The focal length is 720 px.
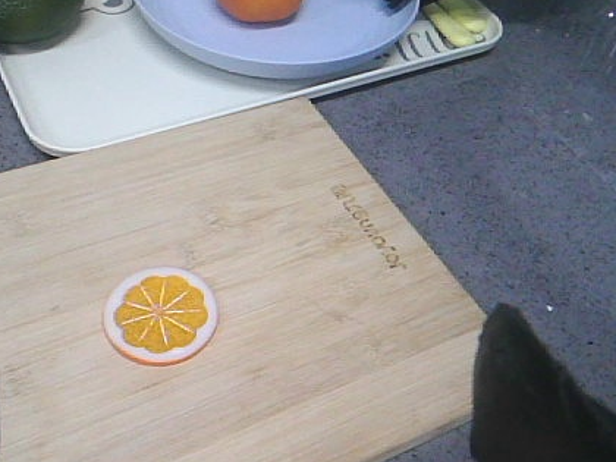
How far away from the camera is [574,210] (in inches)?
18.22

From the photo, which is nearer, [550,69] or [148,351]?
[148,351]

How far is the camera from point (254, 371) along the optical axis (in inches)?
13.76

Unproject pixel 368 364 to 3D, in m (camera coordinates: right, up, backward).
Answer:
(0.030, -0.066, -0.361)

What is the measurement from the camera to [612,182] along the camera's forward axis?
485 millimetres

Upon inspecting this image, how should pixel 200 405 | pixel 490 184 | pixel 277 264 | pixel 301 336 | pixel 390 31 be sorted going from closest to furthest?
pixel 200 405 < pixel 301 336 < pixel 277 264 < pixel 490 184 < pixel 390 31

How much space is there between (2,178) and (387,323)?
0.771 feet

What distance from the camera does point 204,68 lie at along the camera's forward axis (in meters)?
0.52

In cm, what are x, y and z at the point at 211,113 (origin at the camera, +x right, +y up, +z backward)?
(-6.4, 7.8, -47.3)

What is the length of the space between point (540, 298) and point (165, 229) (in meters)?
0.21

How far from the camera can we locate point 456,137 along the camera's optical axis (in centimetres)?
50.0

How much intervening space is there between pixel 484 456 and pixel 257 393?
0.818ft

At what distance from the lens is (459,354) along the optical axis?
37.1 cm

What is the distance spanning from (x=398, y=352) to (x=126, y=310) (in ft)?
0.46

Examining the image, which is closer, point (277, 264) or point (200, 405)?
point (200, 405)

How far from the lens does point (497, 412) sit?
0.325ft

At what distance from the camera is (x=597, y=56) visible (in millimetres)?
586

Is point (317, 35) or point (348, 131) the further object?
point (317, 35)

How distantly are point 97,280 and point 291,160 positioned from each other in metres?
0.14

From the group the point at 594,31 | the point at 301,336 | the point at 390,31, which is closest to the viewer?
the point at 301,336

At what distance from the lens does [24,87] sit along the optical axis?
482mm

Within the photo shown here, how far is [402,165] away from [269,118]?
92 mm

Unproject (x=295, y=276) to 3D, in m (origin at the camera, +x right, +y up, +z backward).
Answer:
(-0.007, -0.025, -0.389)
